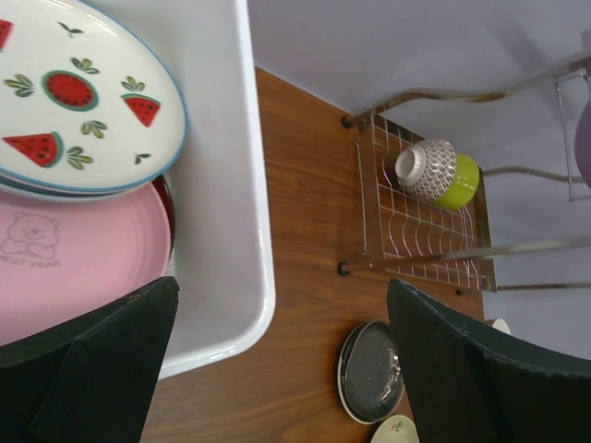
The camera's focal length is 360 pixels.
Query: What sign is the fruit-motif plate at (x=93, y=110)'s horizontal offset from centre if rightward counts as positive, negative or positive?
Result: negative
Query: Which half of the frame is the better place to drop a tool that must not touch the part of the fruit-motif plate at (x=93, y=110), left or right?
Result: right
